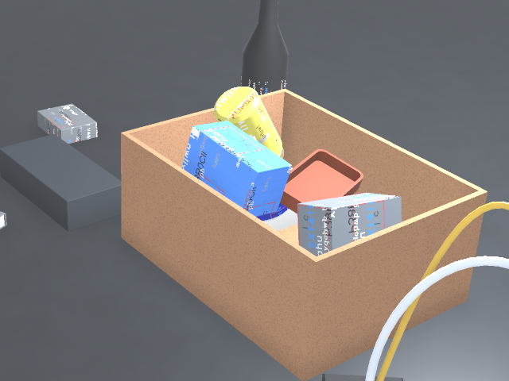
Distance from the point at x=193, y=289 to the box at x=67, y=123?
[A] 0.09 meters [B] 0.17 meters [C] 0.52 meters [D] 0.29 meters
=> C
Tell me the distance between the camera and the point at x=310, y=27.
[A] 1.43 meters [B] 3.82 meters [C] 0.88 meters [D] 2.34 meters
=> D
Depth ordering question: the box at x=67, y=123 in front of the point at x=297, y=78 relative to the camera?
[A] No [B] Yes
=> B
Identify the one closer to the camera: the point at x=193, y=289 or the point at x=72, y=105.
[A] the point at x=193, y=289 [B] the point at x=72, y=105
=> A
When you look at this picture and think about how far things are from the camera, which would you say is nearer, the point at x=317, y=59 or the point at x=422, y=176?
[A] the point at x=422, y=176 [B] the point at x=317, y=59
=> A
Let me know the depth of the point at x=15, y=155.
[A] 0.31 meters [B] 0.91 meters [C] 0.53 meters [D] 1.57 meters
=> D
Estimate the true distance between the point at x=310, y=27 and the point at x=297, y=78.
[A] 1.55 meters [B] 0.71 meters [C] 0.32 meters
=> C
